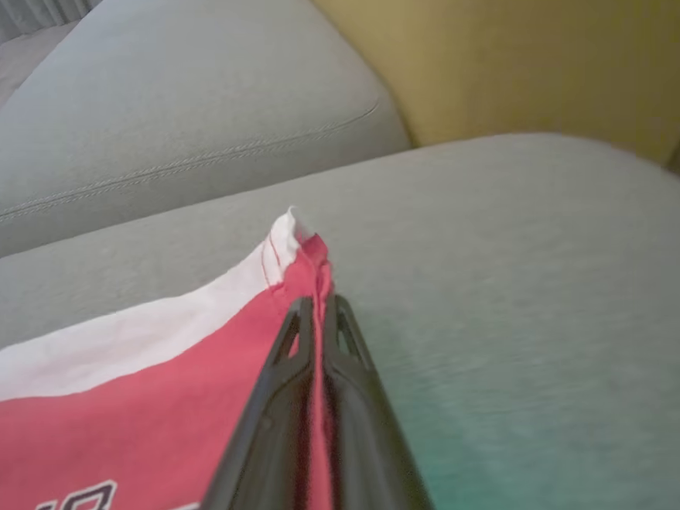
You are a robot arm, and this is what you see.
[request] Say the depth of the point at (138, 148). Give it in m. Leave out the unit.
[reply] 0.371
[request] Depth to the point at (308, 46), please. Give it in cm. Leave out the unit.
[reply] 49.9
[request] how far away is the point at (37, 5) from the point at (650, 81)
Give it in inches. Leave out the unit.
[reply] 144.2
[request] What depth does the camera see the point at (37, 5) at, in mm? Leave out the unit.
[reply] 2578
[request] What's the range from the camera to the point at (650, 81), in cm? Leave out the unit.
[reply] 37.6
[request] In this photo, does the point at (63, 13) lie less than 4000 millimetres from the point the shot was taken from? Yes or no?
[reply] yes
